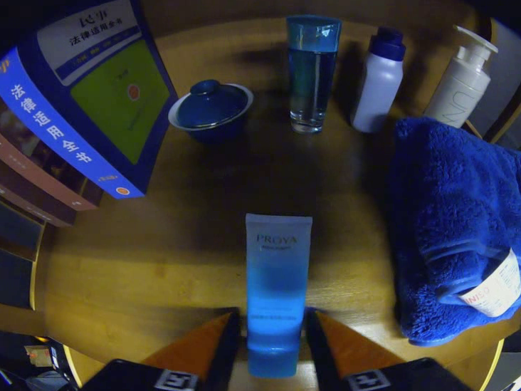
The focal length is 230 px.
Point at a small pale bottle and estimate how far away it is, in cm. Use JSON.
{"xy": [378, 81], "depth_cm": 13.5}
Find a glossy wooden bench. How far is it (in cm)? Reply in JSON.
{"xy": [171, 259], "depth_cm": 17.0}
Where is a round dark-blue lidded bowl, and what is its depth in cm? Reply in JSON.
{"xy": [211, 109], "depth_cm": 16.9}
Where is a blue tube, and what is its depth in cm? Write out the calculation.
Location: (276, 281)
Edges: (246, 295), (305, 295)
Apparent size = 305 - 246 = 59 px
Real size ≈ 3.4 cm
Distance from the camera = focal length · real size / apparent size = 230 · 3.4 / 59 = 13.3 cm
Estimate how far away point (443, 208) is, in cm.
10.1
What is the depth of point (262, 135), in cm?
20.9
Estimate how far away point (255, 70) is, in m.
0.214
